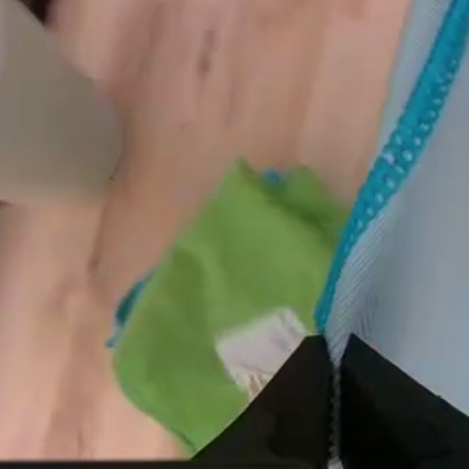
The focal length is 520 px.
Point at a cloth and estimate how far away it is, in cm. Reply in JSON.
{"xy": [230, 292], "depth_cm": 30.0}
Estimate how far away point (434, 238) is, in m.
0.303
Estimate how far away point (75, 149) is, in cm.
33.5
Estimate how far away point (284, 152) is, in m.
0.333
